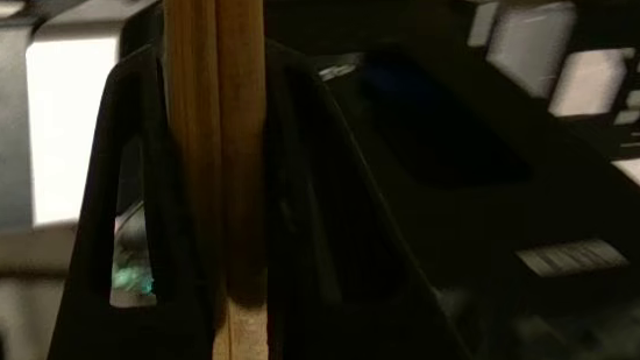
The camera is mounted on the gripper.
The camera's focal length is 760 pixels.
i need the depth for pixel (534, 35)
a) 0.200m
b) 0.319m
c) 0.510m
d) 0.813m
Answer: c) 0.510m
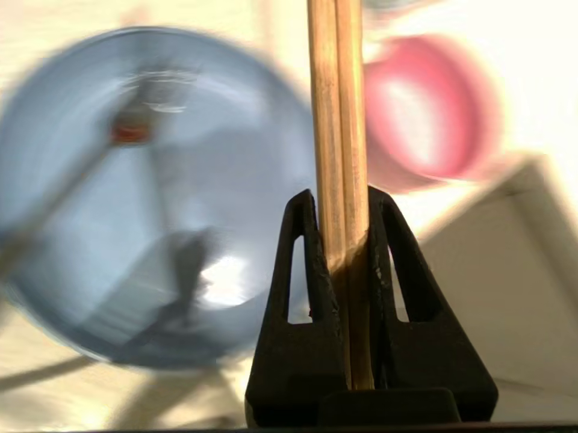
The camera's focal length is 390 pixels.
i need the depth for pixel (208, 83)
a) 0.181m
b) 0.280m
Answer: b) 0.280m
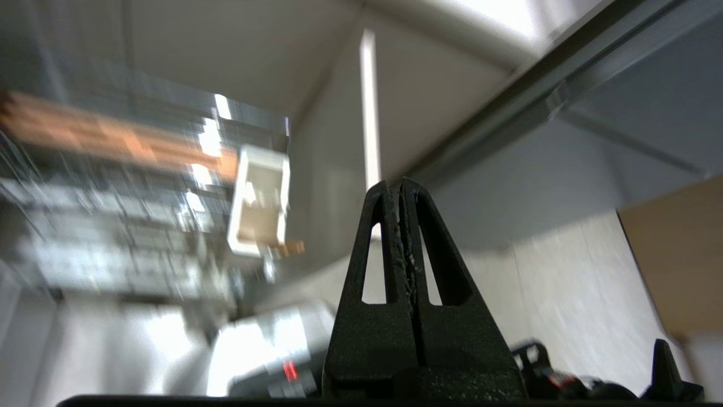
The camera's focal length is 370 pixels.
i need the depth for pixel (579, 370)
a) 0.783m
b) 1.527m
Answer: b) 1.527m
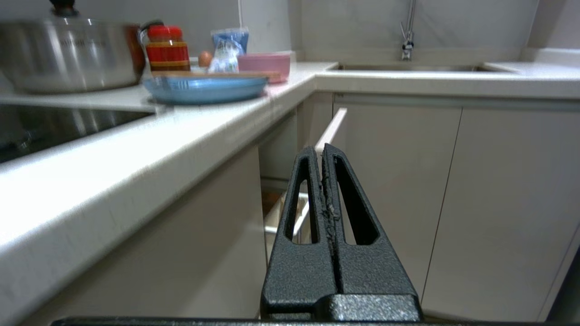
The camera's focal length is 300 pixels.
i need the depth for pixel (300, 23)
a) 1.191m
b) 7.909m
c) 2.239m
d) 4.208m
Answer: a) 1.191m
